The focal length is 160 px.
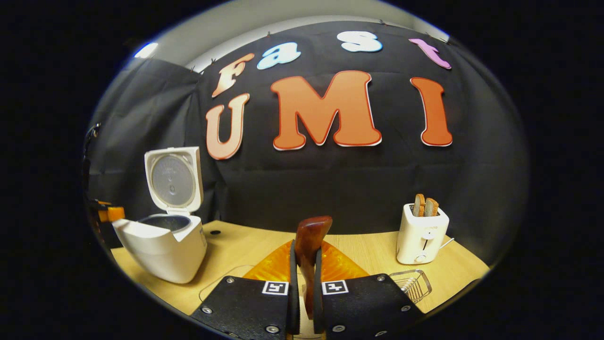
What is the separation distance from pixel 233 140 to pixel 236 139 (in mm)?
15

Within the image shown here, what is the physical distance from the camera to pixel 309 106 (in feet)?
1.389

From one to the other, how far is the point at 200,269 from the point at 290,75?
760mm

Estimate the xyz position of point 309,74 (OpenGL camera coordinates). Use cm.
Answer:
(2.2, 39.5, -41.8)

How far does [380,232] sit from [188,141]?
103.2 cm

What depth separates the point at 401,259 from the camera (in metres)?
0.265

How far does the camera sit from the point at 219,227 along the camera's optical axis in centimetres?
57.7

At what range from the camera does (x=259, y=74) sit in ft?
1.577

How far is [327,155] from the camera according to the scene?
442 millimetres

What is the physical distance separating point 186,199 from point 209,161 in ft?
0.904

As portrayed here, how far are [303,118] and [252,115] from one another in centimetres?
19.7

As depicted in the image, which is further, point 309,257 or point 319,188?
point 319,188

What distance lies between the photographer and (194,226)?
0.281 metres

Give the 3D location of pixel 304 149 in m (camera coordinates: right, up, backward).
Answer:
(0.005, 0.085, -0.456)

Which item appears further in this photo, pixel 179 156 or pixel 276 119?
pixel 276 119

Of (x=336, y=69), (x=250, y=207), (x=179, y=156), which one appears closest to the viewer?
(x=179, y=156)

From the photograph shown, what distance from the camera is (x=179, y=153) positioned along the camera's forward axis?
1.062ft

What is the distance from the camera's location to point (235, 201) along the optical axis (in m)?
0.579

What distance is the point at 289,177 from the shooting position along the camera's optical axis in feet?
1.611

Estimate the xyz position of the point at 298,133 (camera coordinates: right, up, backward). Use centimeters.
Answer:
(-1.4, 14.2, -44.9)

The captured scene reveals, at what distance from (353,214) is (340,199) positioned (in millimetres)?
80

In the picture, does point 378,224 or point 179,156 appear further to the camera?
point 378,224

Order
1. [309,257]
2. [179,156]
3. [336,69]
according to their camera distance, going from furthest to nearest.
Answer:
[336,69], [179,156], [309,257]
